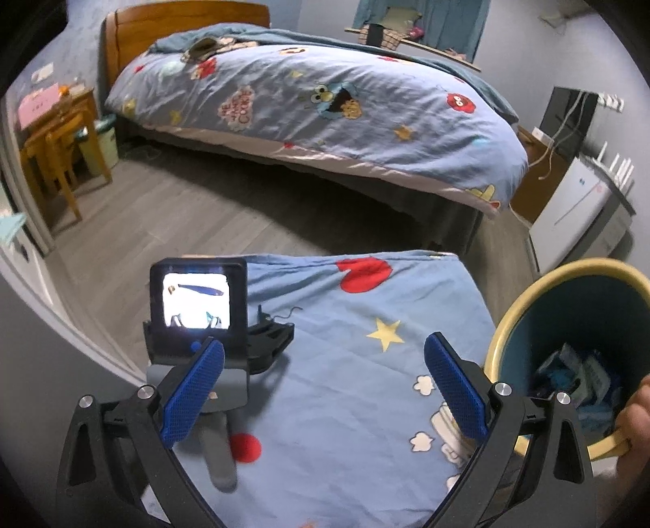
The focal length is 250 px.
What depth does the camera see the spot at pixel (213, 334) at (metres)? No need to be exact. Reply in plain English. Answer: Relative to the camera, the spot at pixel (213, 334) sits at a depth of 0.18 meters.
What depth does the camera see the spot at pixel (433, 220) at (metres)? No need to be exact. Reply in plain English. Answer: Relative to the camera, the spot at pixel (433, 220) sits at a depth of 0.62 meters.
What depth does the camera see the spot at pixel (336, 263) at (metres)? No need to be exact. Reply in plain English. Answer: Relative to the camera, the spot at pixel (336, 263) sits at a depth of 0.38 meters.
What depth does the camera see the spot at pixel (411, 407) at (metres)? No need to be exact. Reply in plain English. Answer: Relative to the camera, the spot at pixel (411, 407) sits at a depth of 0.27 meters.
